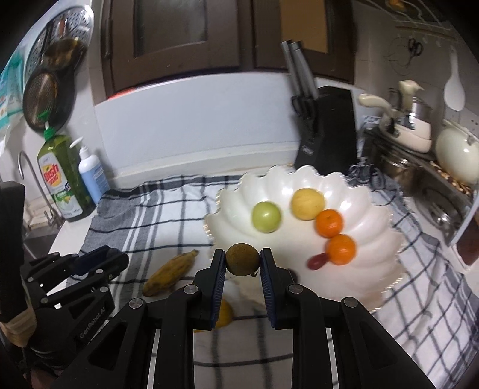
Is the green fruit at (266, 214) farther from the camera than the black knife block at (328, 149), or is it the other way around?
Answer: black knife block
Looking at the picture, what's the actual width of the green fruit at (266, 214) in inches? Number only.
Answer: 1.8
How far away from the viewer does the white scalloped bowl sit in inches? Number only.
Answer: 7.9
